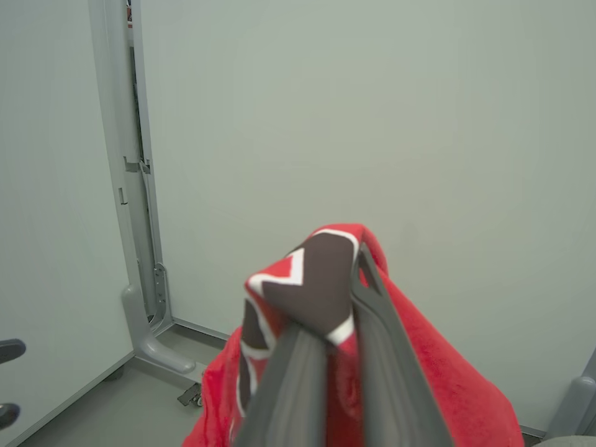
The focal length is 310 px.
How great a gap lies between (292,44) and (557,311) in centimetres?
66.3

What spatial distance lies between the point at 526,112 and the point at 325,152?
0.33 metres

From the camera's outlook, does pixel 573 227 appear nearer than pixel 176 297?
Yes

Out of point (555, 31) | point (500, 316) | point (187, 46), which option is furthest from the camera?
point (187, 46)

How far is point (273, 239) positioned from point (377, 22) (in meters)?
0.45

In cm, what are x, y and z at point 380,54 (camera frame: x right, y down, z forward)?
(13.3, -27.4, 47.6)

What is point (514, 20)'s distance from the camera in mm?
390

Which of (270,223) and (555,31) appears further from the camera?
(270,223)

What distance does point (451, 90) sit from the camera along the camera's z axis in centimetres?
45.3

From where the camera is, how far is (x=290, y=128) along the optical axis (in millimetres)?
579

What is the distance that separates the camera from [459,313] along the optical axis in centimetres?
55.5

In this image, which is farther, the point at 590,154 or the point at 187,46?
the point at 187,46

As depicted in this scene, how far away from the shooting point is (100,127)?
0.58 metres

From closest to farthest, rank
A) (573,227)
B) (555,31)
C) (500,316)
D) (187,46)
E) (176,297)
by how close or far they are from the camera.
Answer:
(555,31) → (573,227) → (500,316) → (187,46) → (176,297)

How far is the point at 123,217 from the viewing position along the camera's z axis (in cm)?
66.5

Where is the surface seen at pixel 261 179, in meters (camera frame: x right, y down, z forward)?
(-0.074, -0.092, 0.642)

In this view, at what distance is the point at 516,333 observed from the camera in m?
0.52

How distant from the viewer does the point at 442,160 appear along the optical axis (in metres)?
0.49

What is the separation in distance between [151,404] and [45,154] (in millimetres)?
564

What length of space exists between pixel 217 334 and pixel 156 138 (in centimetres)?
51.3

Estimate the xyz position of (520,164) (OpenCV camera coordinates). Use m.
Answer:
(0.356, -0.094, 0.446)

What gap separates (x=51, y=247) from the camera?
1.808 ft

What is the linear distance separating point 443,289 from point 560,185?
10.38 inches
